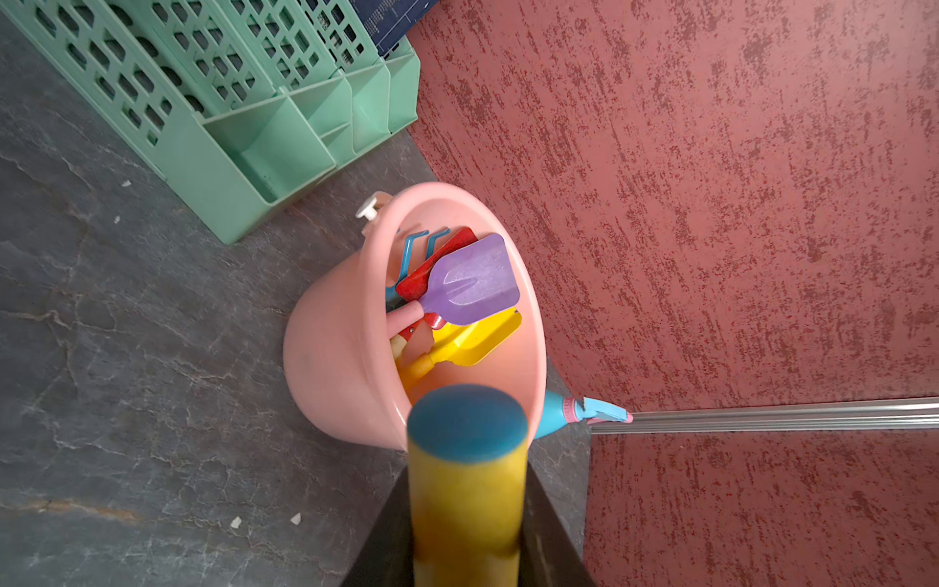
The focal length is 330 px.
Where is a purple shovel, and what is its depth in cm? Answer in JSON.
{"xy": [471, 286], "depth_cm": 32.8}
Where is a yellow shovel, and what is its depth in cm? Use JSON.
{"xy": [464, 345], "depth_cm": 34.9}
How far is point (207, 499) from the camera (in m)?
0.248
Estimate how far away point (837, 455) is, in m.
0.596
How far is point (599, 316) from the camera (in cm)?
67.8
